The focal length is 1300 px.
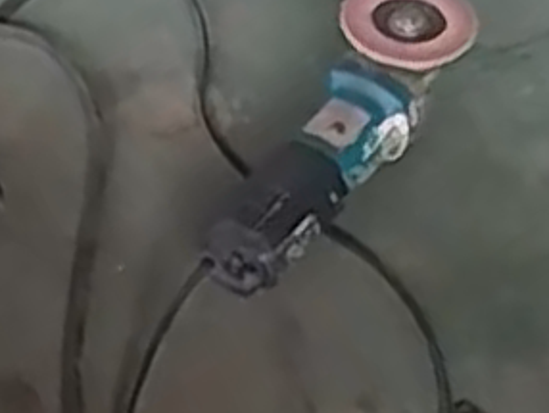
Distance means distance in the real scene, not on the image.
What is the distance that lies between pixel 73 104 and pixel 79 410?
0.27 m

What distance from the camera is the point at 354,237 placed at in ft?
2.97

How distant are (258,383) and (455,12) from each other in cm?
31.6

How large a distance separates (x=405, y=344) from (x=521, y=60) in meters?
0.32

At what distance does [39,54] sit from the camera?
3.395 ft

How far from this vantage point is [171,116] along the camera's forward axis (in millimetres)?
1012

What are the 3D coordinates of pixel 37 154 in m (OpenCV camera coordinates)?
(-0.171, -0.038, 0.952)

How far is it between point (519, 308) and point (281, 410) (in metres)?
0.18

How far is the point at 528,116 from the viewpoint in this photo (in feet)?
3.37

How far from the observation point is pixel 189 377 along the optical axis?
83.5cm

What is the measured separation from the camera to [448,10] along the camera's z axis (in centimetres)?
95.3

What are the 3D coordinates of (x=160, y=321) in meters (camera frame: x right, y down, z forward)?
(-0.074, 0.075, 0.863)

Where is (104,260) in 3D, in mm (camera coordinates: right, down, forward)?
(-115, 36, 896)

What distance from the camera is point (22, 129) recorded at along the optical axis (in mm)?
973

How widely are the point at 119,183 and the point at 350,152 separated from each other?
0.17 m

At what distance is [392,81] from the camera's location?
936mm

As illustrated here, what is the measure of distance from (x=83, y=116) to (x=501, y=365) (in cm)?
36.9

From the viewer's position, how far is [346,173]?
90.2cm
